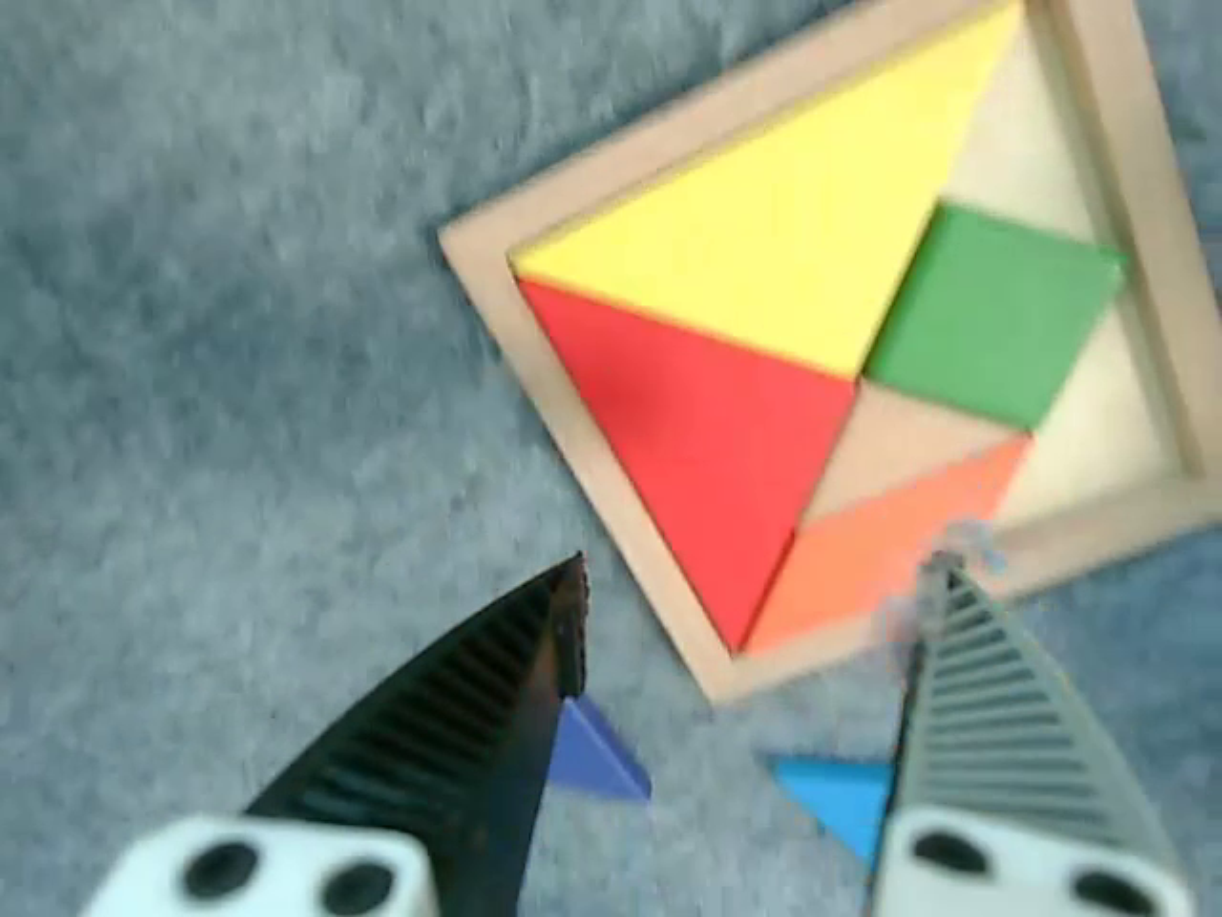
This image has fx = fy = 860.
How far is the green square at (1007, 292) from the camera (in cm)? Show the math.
Physical span ≈ 3.3 cm
Edge pixels: (956, 405), (1036, 232)
Span in the image = √((1036 − 956)² + (405 − 232)²) = 191 px
Distance = focal length × physical span / span in the image = 860 × 3.3 / 191 = 14.9 cm
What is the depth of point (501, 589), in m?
0.198
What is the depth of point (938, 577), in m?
0.113
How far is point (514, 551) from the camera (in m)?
0.194
